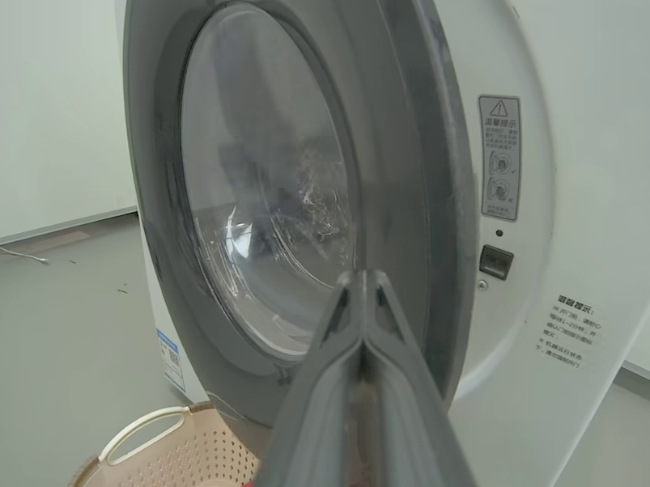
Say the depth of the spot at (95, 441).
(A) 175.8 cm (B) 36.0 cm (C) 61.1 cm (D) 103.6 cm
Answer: (C)
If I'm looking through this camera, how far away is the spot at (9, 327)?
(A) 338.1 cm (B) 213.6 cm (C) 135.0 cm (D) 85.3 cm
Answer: (D)
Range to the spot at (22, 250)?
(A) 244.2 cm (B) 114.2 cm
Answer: (B)
